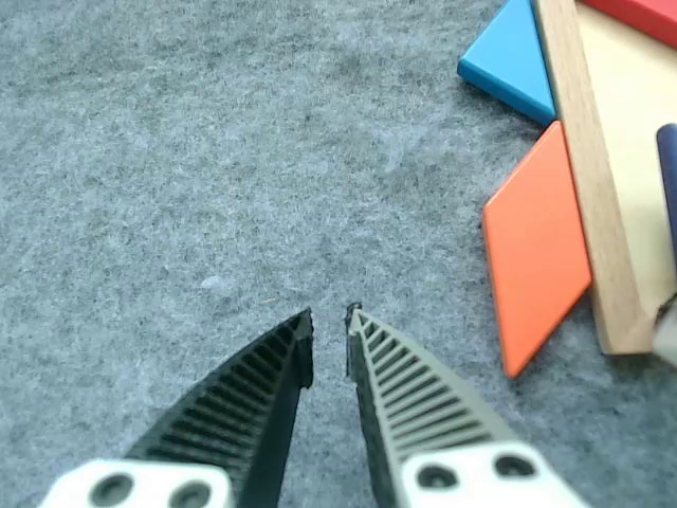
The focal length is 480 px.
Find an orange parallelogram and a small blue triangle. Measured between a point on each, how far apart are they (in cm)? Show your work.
Orange parallelogram: pixel (536, 256), depth ≈ 13.2 cm
Small blue triangle: pixel (504, 64), depth ≈ 14.6 cm
Difference across the image ≈ 5.9 cm
Depth difference = 14.6 - 13.2 = 1.4 cm
Total distance = √(difference across the image² + depth difference²) = √(5.9² + 1.4²) = 6.1 cm
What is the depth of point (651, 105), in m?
0.142
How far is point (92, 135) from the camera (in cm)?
18.2
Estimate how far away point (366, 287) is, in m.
0.150
